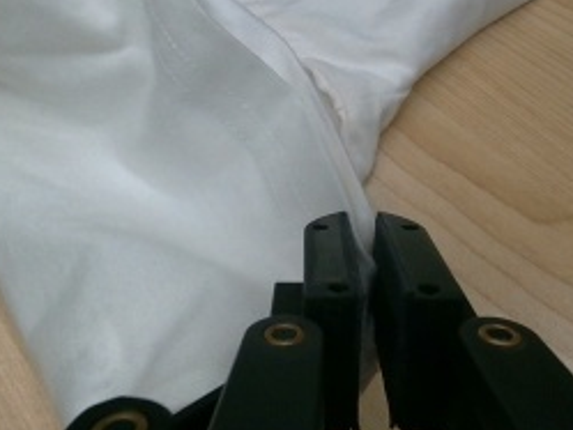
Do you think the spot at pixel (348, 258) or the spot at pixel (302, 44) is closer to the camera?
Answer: The spot at pixel (348, 258) is closest.
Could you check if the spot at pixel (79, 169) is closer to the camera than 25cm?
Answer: yes
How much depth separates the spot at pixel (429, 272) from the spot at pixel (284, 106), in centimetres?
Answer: The gap is 5.2cm.
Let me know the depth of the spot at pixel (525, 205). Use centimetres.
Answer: 16.9cm, roughly.
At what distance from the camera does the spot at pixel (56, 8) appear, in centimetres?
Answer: Depth: 17.5cm.
